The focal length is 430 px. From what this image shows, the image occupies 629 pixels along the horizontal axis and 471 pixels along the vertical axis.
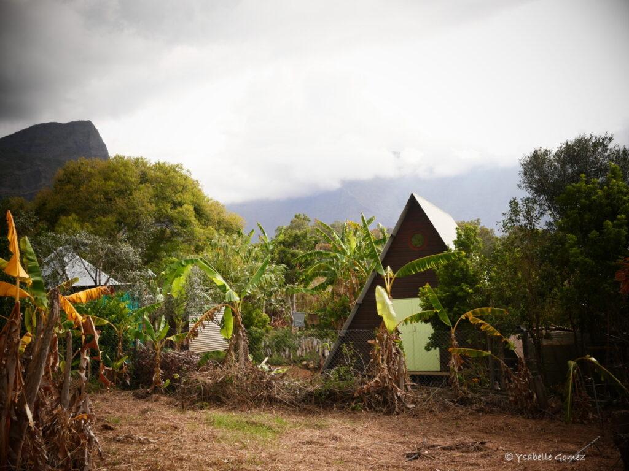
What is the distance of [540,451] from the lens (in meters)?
6.28

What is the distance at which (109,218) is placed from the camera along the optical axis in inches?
1035

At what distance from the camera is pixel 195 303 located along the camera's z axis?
53.4 ft

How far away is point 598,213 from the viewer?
8.60 meters

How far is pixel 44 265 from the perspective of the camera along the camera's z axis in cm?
1547

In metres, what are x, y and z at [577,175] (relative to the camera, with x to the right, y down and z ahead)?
(13.06, -3.01, 21.48)

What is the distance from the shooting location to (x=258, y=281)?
11258mm

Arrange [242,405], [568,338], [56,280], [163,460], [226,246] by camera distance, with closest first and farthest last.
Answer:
[163,460] < [242,405] < [568,338] < [56,280] < [226,246]

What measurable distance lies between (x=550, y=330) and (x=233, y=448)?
8.34m

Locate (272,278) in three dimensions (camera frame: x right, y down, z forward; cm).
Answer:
(-187, 192, 1917)

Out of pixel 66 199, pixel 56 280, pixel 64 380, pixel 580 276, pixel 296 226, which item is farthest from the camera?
pixel 296 226

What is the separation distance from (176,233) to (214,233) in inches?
98.8

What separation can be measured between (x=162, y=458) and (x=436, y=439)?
14.1 feet

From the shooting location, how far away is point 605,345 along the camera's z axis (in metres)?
8.90

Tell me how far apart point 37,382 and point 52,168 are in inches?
2377

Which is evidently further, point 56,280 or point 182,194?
point 182,194

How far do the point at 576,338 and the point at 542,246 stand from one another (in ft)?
6.85

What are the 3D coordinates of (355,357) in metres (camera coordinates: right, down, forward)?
(1.26, 3.71, 13.16)

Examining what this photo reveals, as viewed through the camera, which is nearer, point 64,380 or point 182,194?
point 64,380

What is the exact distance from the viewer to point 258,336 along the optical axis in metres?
15.7

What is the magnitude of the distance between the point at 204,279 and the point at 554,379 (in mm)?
13172

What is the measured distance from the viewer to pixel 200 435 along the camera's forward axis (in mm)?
7184

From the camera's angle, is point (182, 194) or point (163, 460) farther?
point (182, 194)
